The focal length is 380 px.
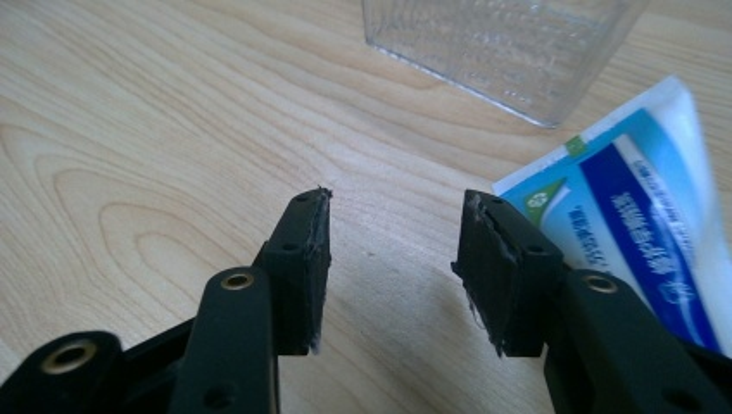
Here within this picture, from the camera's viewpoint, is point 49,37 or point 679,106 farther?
point 49,37

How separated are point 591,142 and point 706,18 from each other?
14.1cm

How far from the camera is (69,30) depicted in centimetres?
20.0

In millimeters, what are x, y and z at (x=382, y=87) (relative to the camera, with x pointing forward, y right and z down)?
(166, 8, -53)

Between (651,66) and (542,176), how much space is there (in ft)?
0.33

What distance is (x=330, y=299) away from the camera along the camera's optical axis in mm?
117

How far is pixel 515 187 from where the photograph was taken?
0.13 meters

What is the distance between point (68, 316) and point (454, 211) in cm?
13.1

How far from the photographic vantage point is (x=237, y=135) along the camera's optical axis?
15.5 centimetres

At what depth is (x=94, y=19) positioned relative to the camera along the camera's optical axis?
204 mm

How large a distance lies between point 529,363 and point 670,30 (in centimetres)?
17.9

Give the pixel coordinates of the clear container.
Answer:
(508, 45)

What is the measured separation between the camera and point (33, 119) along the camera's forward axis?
0.540ft

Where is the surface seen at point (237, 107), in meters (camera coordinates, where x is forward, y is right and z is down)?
(0.163, -0.056, -0.043)

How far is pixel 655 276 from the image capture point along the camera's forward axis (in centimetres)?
8.0

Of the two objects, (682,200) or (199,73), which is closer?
(682,200)

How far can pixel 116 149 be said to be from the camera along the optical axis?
0.15m

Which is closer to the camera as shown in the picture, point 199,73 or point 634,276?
point 634,276
